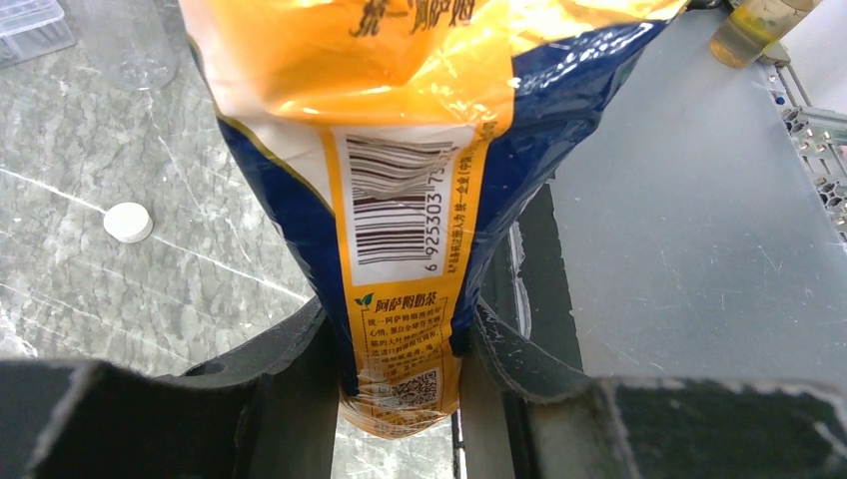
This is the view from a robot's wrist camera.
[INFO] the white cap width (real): 37 mm
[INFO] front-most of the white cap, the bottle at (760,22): The white cap
